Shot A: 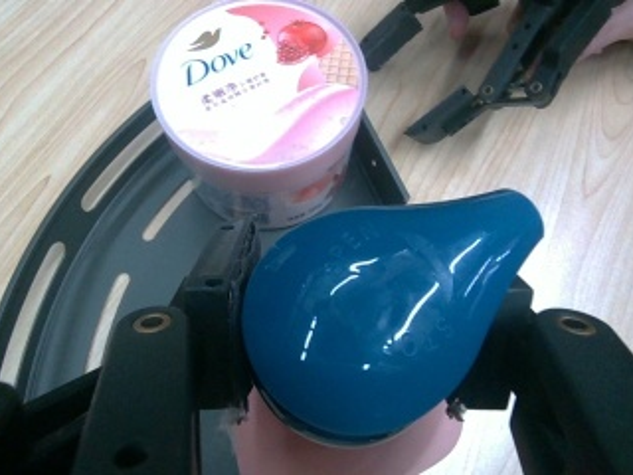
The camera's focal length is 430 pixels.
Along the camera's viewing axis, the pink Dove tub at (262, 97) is 0.186 m out.
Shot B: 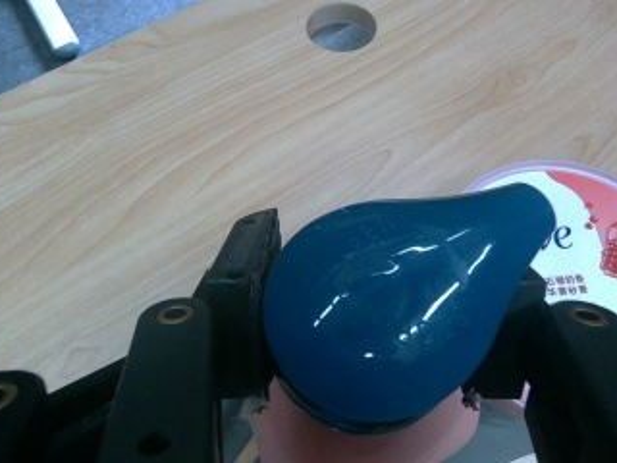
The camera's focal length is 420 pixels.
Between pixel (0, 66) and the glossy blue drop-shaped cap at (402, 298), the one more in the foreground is the glossy blue drop-shaped cap at (402, 298).
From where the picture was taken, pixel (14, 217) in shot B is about 0.243 m away.
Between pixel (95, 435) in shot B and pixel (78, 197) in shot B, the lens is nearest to pixel (95, 435) in shot B.
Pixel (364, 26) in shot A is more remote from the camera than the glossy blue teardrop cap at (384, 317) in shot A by 0.223 m.
